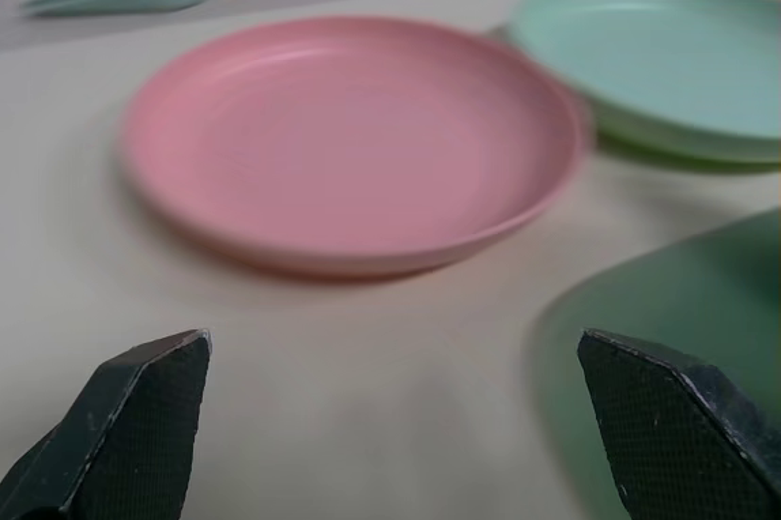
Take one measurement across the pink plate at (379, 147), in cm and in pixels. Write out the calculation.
True span ≈ 18.8 cm
Edges: (121, 147), (583, 147)
Span in pixels = 583 - 121 = 462 px
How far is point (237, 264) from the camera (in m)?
0.203
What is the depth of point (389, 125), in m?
0.265
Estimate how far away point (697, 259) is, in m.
0.199
